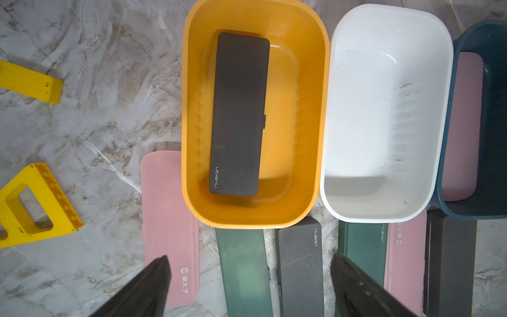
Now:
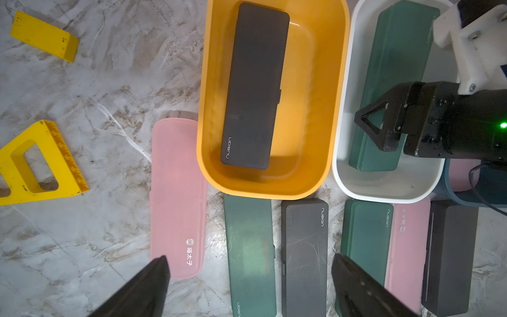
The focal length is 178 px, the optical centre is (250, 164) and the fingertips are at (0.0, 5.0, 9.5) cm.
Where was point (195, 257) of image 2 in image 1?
[191, 285]
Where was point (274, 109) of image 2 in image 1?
[260, 134]
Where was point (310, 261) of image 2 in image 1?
[306, 281]
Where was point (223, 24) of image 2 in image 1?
[204, 53]
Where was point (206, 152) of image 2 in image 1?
[194, 182]
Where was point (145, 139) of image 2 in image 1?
[134, 172]
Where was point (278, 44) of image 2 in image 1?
[259, 68]
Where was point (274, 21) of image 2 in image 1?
[253, 47]
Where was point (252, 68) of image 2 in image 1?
[234, 96]
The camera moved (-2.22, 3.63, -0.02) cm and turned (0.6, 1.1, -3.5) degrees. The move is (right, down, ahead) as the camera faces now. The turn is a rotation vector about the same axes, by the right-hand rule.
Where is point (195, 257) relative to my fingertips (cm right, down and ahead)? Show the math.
Match in image 1: (191, 285)
Lens distortion: small, but non-square pixels can throw off triangulation
Depth by eye: about 25.8 cm
Right of the camera: about -8.0 cm
Down from the camera: about 12.7 cm
Offset = (right, down, depth) - fingertips = (-8.0, 12.7, 25.8) - (0.0, 5.0, 9.5) = (-8.0, 7.7, 16.3) cm
If I closed now, would that point be between the fingertips? no
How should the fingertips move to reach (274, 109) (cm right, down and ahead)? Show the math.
Match in image 1: (260, 134)
Lens distortion: small
With the camera's turn undone = (260, 134) rotated by (-0.6, -1.1, 3.5) degrees = (258, 137)
Parallax in y = 137 - 109 = 28 px
Pixels from centre = 137 - 164 = -27 px
Depth = (focal length * move down - pixels from centre * move ahead) / parallax = (178 * 3.63 - (-27) * (-0.02)) / 28 = (646.14 - 0.54) / 28 = 645.6 / 28 = 23.1 cm
Right of the camera: about 3.1 cm
Down from the camera: about -6.7 cm
Offset = (right, down, depth) - fingertips = (3.1, -6.7, 23.1) - (0.0, 5.0, 9.5) = (3.1, -11.7, 13.6) cm
If I closed now, would that point be between the fingertips? no
